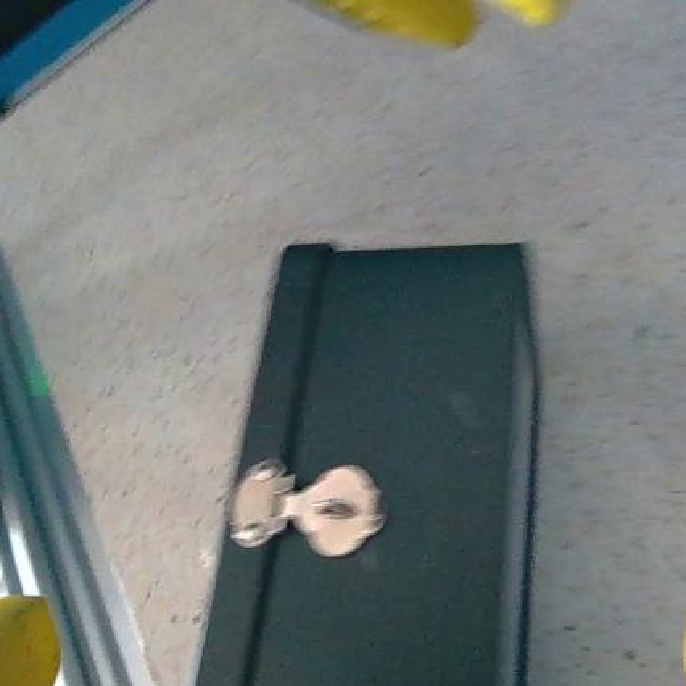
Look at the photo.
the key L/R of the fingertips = left
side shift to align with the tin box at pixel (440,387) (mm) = right: 20
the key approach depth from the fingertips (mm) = 66
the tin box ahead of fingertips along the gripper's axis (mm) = 85
